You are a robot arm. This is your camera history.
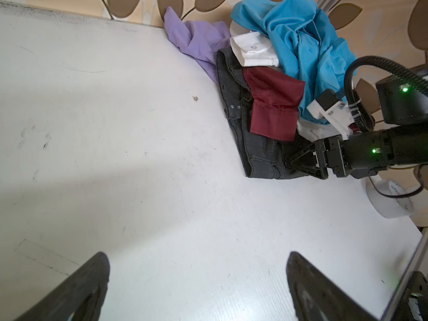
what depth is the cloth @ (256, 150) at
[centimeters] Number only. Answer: 38.6
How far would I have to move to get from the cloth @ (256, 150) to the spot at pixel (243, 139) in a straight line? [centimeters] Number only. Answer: 3.4
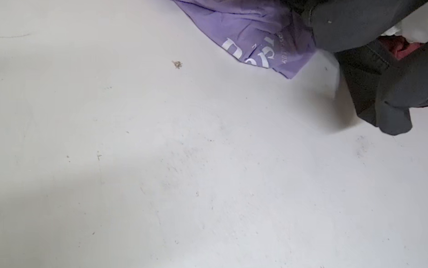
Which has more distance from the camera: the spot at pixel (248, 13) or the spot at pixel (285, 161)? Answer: spot at pixel (248, 13)
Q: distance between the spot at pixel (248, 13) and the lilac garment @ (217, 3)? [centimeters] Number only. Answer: 5.2
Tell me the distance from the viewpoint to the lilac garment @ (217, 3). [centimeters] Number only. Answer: 50.3
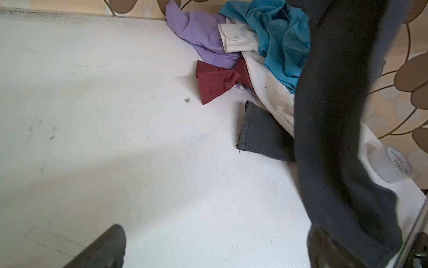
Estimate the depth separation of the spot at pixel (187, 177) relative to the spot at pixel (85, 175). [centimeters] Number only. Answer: 4.9
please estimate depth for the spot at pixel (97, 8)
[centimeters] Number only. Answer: 42.4
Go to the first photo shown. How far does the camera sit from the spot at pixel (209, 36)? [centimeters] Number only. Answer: 47.2
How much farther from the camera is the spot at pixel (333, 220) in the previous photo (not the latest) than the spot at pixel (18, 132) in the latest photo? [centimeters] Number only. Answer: 12.7
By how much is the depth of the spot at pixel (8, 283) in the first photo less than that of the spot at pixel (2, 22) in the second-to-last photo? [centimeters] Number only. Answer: 19.6
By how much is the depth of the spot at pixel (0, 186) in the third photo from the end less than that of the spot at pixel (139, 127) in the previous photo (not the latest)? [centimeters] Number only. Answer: 16.7
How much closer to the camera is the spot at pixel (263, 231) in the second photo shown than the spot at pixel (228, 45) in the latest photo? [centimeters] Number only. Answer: 13.2
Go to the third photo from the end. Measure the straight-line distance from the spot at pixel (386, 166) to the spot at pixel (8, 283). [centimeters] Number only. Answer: 48.9
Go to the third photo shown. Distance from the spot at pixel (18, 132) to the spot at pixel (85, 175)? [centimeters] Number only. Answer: 10.5
